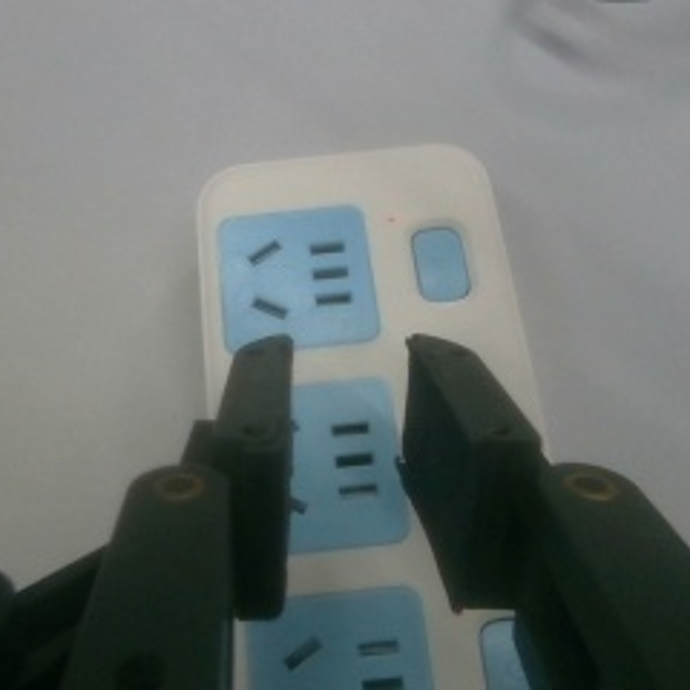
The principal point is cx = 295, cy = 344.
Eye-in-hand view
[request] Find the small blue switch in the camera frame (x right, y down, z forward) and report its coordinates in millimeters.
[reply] (33, -19, 143)
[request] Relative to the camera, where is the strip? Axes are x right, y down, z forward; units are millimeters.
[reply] (12, -19, 143)
